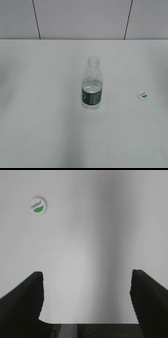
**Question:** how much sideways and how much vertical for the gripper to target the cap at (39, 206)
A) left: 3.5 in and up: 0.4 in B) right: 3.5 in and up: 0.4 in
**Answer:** A) left: 3.5 in and up: 0.4 in

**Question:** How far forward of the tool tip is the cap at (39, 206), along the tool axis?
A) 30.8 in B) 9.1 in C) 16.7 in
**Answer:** B) 9.1 in

